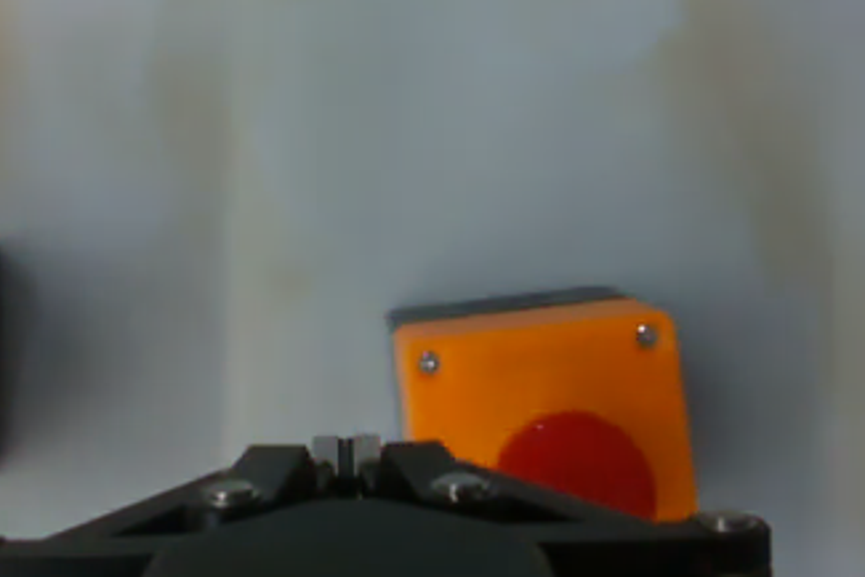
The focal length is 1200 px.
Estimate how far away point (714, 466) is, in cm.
37.7
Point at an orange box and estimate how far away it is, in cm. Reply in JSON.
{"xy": [544, 405], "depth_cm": 31.0}
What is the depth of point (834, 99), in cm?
38.3
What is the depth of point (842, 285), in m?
0.381
